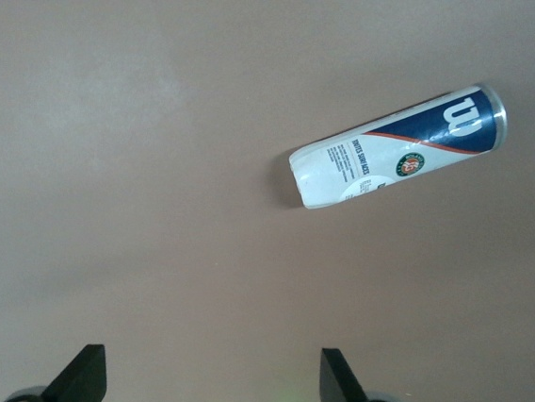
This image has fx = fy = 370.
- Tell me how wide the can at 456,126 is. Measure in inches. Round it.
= 3
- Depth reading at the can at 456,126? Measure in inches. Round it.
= 14
